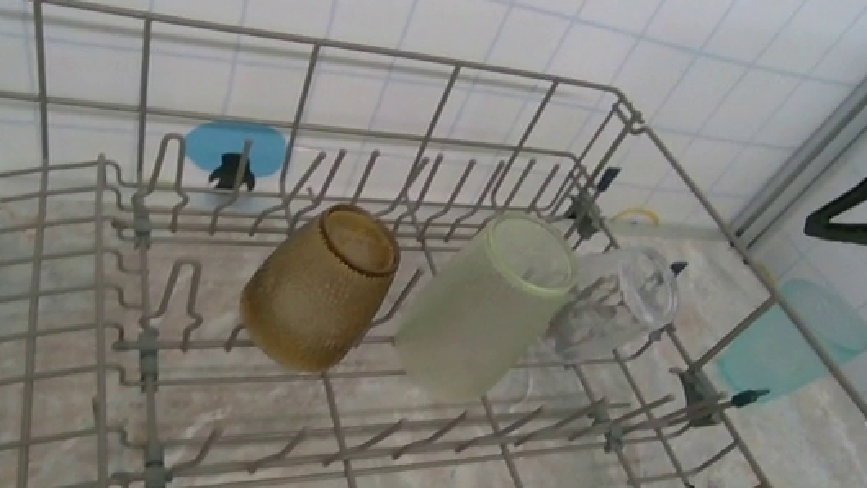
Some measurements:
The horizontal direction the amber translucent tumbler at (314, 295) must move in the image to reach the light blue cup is right.
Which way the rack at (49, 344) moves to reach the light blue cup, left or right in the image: right.
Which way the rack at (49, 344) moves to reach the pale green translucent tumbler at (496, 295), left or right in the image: right.
